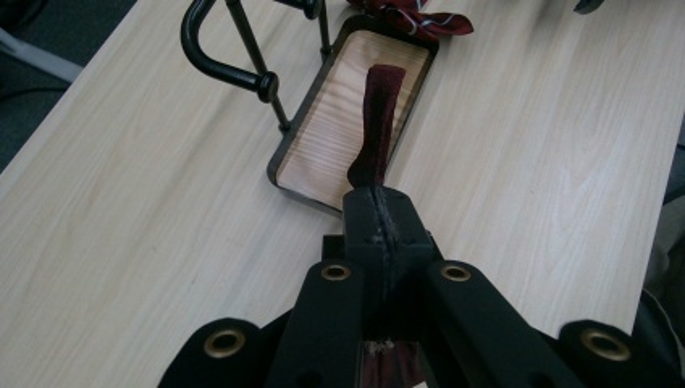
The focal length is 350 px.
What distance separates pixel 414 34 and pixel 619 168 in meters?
0.225

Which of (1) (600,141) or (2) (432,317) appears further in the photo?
(1) (600,141)

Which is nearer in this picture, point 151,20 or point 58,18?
point 151,20

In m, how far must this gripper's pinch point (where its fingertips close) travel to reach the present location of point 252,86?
0.079

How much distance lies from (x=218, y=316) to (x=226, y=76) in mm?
225

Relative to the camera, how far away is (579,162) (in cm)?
31.5

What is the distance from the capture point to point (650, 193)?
0.984 feet

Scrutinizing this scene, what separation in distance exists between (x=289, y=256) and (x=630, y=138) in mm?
329

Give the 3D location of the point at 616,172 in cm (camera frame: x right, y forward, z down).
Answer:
(24.5, 30.9, -1.9)

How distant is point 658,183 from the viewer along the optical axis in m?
0.302

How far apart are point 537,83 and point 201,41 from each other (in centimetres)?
37.0

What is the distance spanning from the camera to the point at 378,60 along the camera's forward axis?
0.358 m

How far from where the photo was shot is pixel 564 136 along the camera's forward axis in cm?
32.4

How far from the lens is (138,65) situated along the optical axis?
403 mm

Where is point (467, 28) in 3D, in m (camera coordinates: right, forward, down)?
(0.122, 0.335, -0.159)

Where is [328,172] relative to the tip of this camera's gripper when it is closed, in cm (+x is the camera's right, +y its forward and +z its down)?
(-2.2, 21.2, -2.6)

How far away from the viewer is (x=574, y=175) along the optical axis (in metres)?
0.312

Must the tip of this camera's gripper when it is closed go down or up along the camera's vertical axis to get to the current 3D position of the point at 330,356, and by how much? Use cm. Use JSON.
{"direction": "down", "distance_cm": 1.8}

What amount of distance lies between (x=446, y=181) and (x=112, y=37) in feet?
1.399

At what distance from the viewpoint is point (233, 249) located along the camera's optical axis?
320 millimetres

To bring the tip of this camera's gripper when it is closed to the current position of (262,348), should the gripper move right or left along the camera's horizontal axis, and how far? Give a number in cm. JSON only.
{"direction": "left", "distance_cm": 2.4}

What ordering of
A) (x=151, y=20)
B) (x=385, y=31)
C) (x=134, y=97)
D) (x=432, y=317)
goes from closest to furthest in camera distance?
(x=432, y=317) < (x=385, y=31) < (x=134, y=97) < (x=151, y=20)

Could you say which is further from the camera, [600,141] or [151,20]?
[151,20]

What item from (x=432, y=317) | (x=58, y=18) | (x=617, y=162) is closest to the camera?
(x=432, y=317)

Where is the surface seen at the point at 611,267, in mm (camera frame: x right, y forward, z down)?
(222, 284, 61)

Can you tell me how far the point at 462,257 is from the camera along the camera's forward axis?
29.8cm

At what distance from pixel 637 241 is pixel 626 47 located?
20.0 cm
